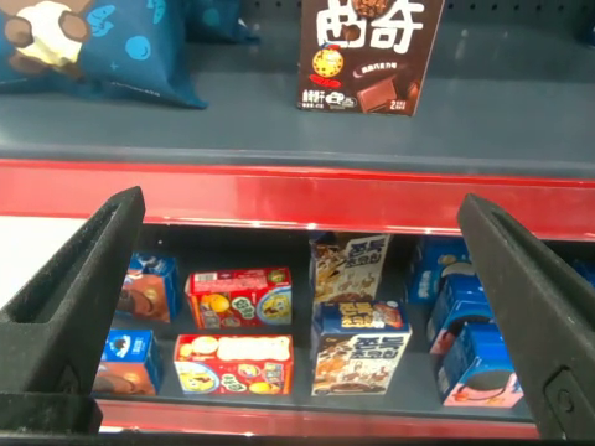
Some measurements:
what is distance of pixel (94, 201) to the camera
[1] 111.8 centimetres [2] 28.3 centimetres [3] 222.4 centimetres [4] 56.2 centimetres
2
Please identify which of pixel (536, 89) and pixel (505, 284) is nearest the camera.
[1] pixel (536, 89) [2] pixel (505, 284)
2
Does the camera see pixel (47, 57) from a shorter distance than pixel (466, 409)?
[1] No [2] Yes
2
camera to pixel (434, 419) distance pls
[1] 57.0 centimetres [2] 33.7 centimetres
1
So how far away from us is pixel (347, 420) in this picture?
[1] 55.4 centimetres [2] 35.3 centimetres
1
